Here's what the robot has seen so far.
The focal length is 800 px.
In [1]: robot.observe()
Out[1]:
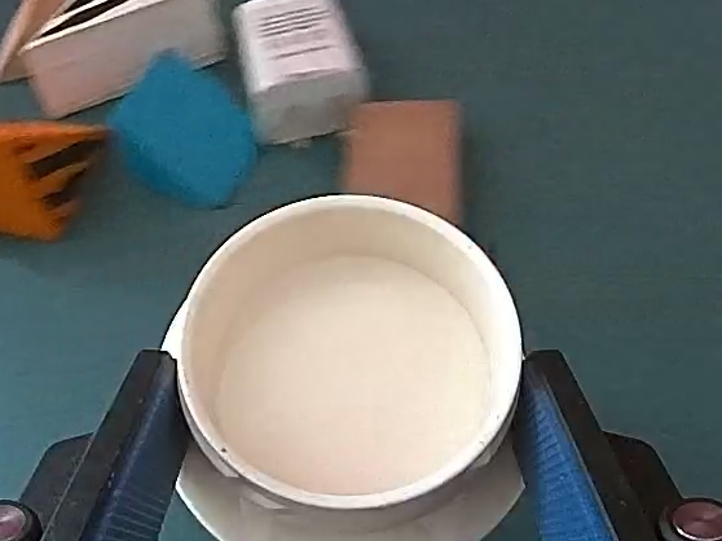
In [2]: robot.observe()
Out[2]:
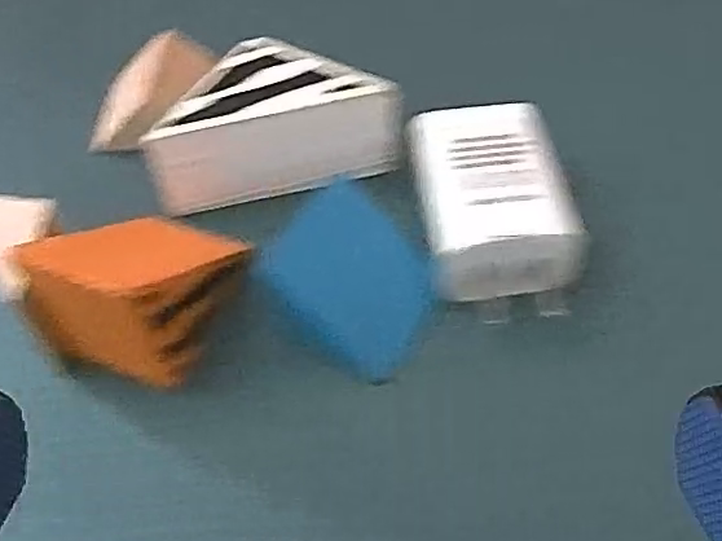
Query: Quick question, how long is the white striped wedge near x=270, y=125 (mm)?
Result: I make the white striped wedge near x=270, y=125 about 62 millimeters.
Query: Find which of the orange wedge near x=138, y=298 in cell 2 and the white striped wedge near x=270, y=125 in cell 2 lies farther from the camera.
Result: The more distant is the white striped wedge.
